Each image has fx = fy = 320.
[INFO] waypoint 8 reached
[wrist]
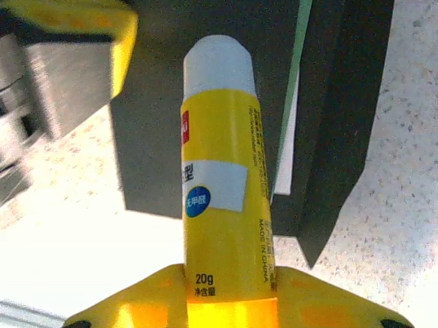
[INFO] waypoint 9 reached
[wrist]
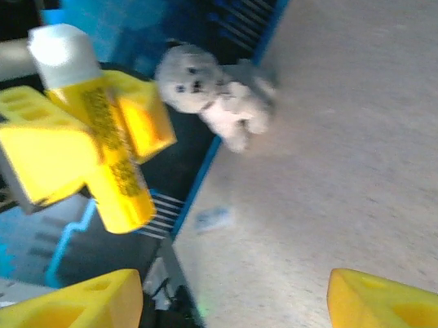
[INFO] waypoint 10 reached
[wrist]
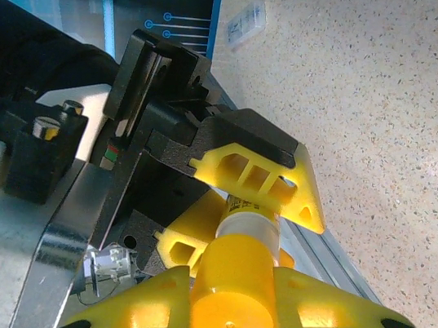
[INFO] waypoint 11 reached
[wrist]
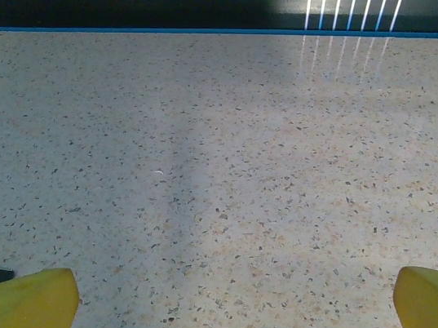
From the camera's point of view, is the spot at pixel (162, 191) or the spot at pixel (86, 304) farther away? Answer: the spot at pixel (162, 191)
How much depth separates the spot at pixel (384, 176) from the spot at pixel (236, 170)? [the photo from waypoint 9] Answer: 30.7 cm
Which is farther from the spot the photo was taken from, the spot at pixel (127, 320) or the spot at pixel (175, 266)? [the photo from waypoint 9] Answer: the spot at pixel (175, 266)
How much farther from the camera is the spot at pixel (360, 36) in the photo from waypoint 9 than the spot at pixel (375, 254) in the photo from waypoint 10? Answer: 14.6 cm
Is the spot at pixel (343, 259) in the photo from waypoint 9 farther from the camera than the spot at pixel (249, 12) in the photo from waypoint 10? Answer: no
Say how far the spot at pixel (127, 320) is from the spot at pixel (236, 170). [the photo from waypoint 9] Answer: 57.0 cm
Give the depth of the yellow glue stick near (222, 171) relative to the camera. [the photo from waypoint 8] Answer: 8.6 cm
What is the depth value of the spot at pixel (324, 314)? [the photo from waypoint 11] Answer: 16.1 cm
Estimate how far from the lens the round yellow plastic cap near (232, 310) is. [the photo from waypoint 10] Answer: 8.2 cm
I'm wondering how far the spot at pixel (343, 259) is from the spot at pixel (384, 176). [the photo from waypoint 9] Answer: 10.3 cm
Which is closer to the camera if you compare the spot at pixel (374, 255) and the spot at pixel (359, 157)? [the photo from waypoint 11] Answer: the spot at pixel (374, 255)
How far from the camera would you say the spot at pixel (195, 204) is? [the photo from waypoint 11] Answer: 21.7 cm
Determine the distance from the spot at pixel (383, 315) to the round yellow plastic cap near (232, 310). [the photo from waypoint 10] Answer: 3.6 cm
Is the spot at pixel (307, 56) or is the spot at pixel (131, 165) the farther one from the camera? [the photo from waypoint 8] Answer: the spot at pixel (131, 165)
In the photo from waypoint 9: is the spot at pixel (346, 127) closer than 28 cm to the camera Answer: no
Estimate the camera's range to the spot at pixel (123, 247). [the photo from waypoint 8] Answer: 26.9 cm
